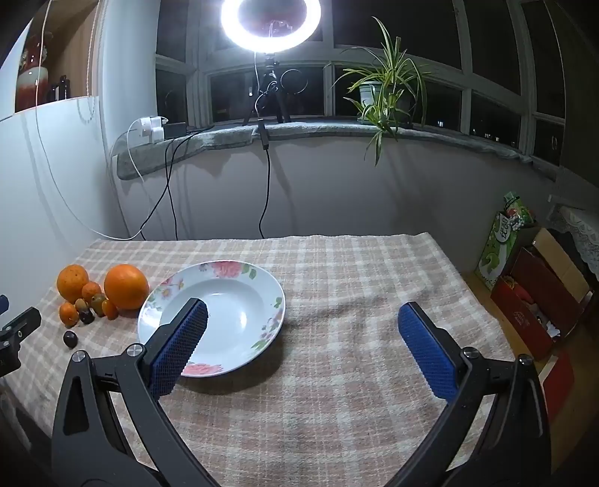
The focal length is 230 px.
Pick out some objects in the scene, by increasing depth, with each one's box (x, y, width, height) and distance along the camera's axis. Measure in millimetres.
- orange fruit: [104, 264, 45, 46], 238 mm
- white floral plate: [137, 261, 148, 116], 273 mm
- green potted plant: [335, 17, 93, 148], 386 mm
- white power adapter: [140, 117, 24, 26], 453 mm
- black tripod: [243, 57, 48, 69], 480 mm

